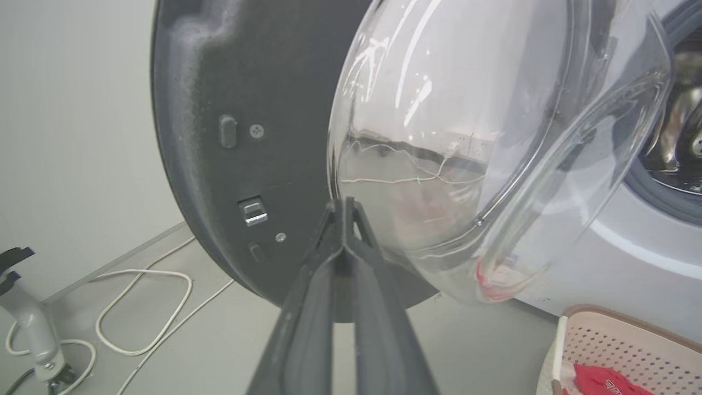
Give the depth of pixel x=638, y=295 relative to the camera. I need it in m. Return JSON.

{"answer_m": 0.433}

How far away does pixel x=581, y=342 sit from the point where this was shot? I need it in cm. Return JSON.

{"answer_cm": 45.6}

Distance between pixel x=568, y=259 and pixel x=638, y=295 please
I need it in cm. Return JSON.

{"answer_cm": 12.1}

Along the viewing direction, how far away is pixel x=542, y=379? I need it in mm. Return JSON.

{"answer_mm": 407}

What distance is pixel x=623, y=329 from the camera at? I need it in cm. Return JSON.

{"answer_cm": 42.1}

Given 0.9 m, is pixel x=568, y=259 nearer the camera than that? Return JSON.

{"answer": true}

